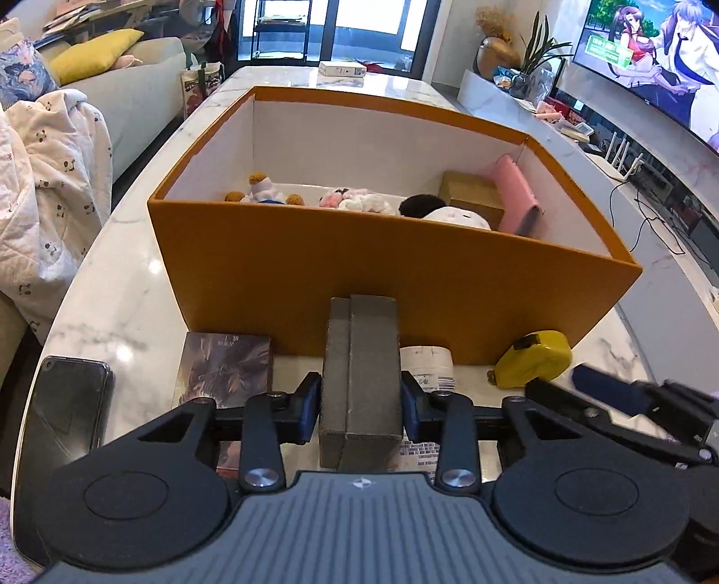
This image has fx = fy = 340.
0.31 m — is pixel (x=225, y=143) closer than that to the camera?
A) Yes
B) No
A

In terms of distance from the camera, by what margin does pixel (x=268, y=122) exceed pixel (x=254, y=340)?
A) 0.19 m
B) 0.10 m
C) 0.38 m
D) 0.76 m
B

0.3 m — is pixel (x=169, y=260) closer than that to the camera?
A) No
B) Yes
B

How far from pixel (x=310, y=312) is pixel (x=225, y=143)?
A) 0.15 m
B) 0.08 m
A

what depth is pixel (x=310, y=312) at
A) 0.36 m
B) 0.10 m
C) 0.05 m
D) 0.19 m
D

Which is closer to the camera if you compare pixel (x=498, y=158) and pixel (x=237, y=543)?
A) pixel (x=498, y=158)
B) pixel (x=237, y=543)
B

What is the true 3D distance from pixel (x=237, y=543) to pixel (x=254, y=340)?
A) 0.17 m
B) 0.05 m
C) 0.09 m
A

